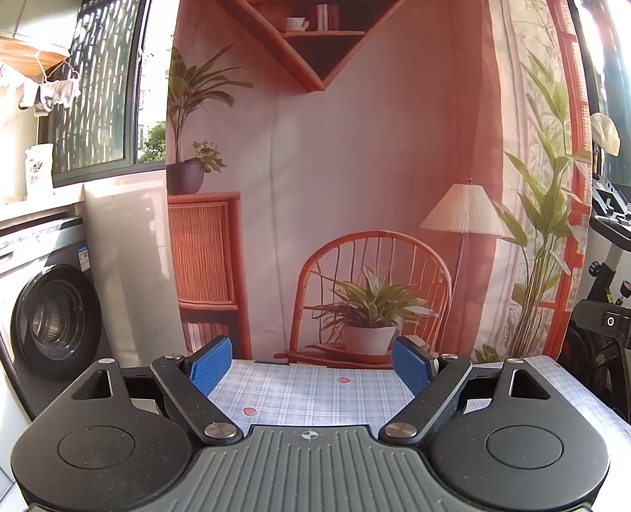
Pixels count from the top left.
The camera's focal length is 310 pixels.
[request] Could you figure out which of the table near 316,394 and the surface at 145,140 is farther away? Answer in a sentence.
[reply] Seen from the camera, of the table near 316,394 and the surface at 145,140 the further one is the surface at 145,140.
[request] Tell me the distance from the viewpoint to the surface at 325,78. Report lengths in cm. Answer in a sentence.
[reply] The surface at 325,78 has a depth from the camera of 63.1 cm.
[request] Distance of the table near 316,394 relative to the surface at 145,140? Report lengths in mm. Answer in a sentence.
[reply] The distance of the surface at 145,140 from the table near 316,394 is about 1307 mm.
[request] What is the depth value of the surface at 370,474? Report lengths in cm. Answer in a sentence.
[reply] Looking through the camera, the surface at 370,474 is about 4.5 cm away.
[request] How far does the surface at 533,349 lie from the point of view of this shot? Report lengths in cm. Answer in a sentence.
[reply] The surface at 533,349 has a depth from the camera of 78.2 cm.
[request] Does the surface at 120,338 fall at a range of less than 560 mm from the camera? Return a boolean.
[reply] false
